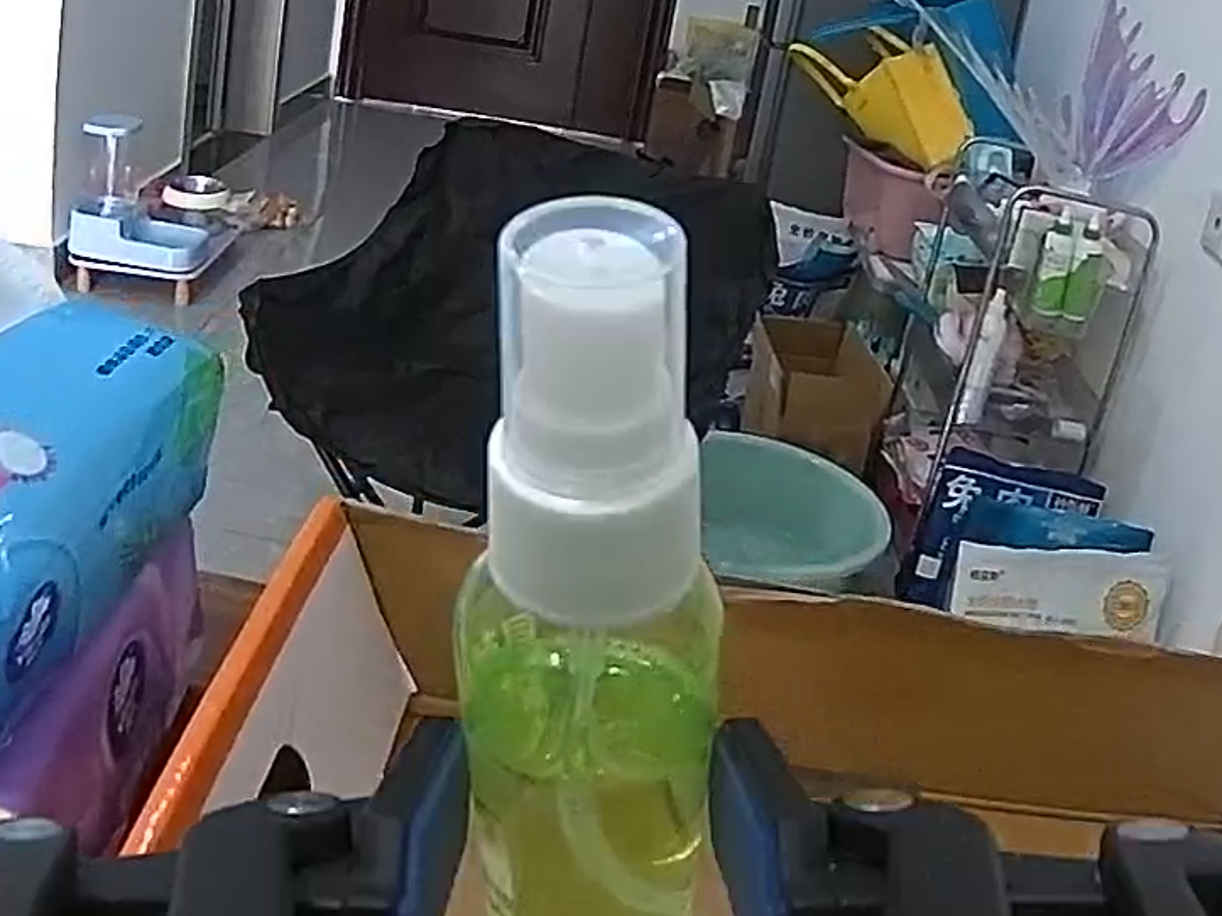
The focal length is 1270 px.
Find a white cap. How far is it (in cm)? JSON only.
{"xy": [595, 489], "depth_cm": 11.8}
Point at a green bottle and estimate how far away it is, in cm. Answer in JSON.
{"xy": [585, 626], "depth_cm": 12.4}
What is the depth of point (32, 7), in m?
2.249
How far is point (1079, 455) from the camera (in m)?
1.866
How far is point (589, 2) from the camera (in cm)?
428.0
